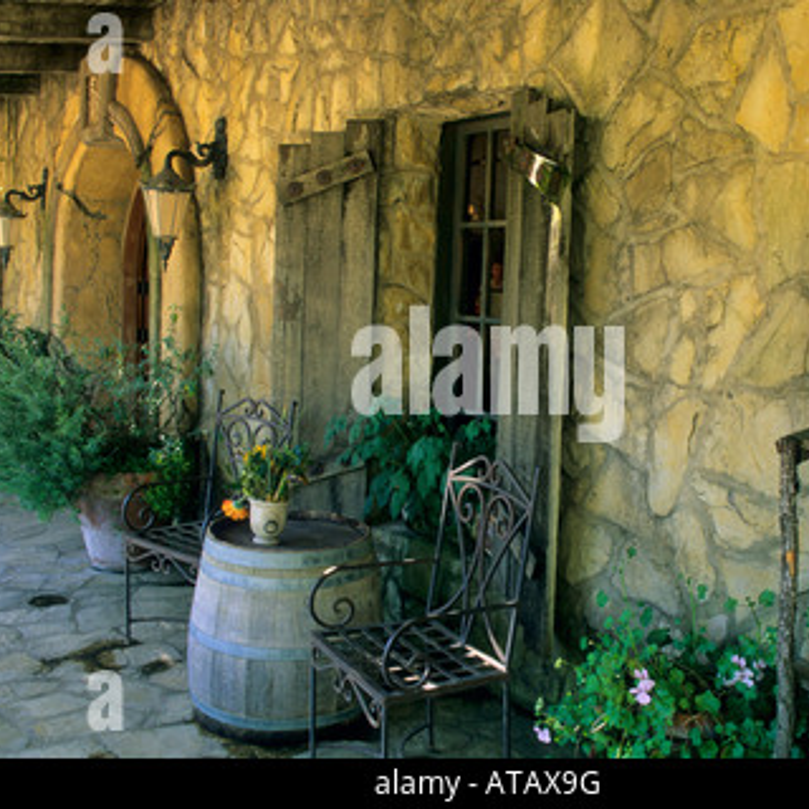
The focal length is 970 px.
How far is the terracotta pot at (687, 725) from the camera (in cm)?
261.7
